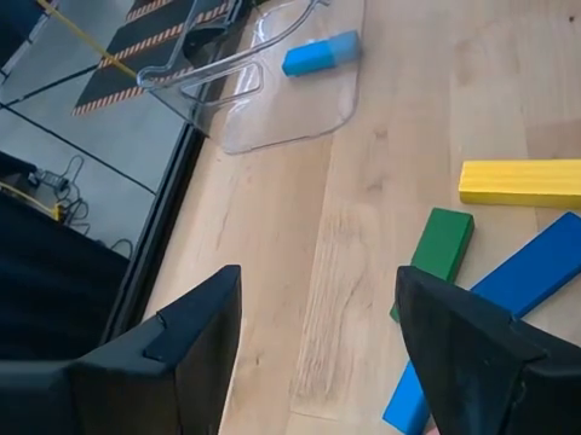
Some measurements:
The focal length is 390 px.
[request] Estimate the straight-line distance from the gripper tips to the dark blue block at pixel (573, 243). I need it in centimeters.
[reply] From the end effector fingertips to the dark blue block at pixel (573, 243) it is 16.5 centimeters.
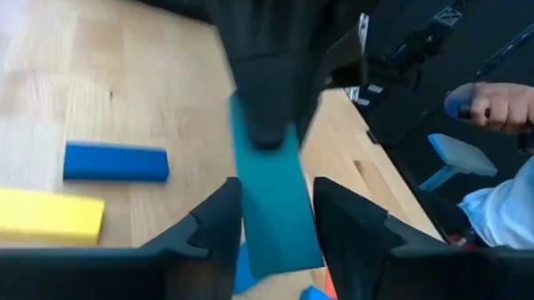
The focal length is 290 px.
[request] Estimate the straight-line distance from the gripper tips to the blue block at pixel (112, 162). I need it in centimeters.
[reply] From the end effector fingertips to the blue block at pixel (112, 162) it is 14.7 centimeters.
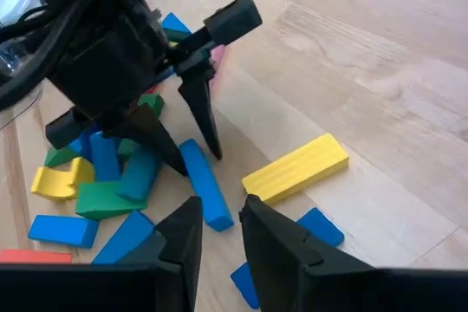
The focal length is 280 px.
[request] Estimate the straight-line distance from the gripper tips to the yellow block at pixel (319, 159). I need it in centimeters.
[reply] From the end effector fingertips to the yellow block at pixel (319, 159) it is 11.2 centimeters.
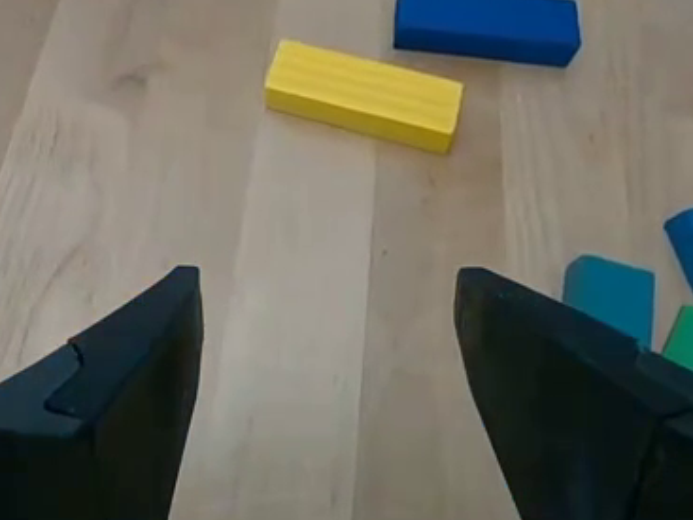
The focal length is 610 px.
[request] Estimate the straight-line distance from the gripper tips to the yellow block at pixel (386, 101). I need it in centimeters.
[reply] From the end effector fingertips to the yellow block at pixel (386, 101) it is 13.3 centimeters.
